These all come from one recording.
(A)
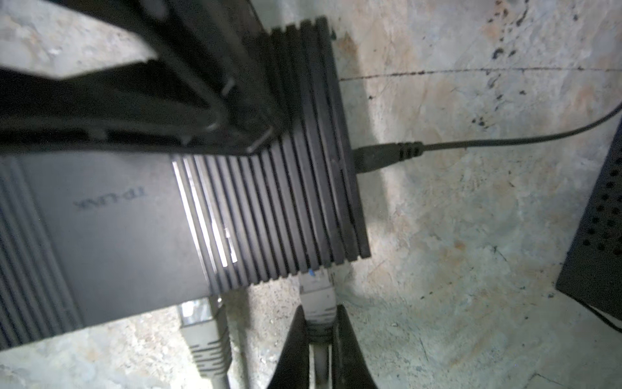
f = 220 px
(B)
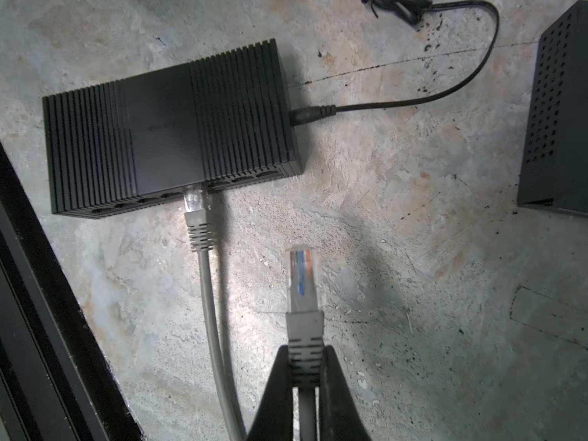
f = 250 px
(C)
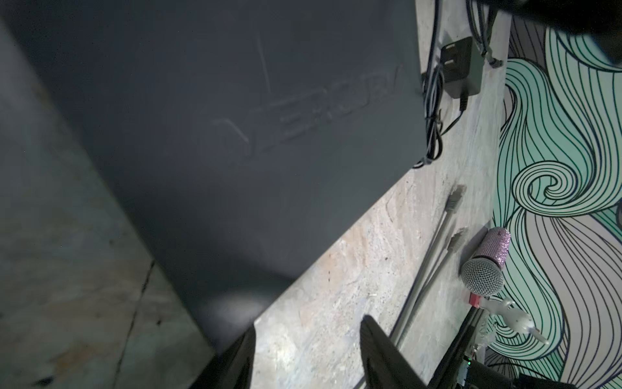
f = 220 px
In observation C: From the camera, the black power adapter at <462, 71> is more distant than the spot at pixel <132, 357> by 12.8 centimetres.
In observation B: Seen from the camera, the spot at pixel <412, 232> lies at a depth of 14.5 centimetres.
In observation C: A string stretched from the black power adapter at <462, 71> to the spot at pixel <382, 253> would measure 17.2 centimetres.
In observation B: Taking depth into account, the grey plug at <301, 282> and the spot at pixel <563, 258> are 15.7 centimetres apart.
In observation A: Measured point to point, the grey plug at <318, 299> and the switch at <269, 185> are 4.6 centimetres apart.
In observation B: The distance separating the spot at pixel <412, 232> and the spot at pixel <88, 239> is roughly 20.9 centimetres.
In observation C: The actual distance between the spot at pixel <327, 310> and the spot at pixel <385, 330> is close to 8.9 centimetres.
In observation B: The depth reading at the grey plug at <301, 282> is 8.7 centimetres.
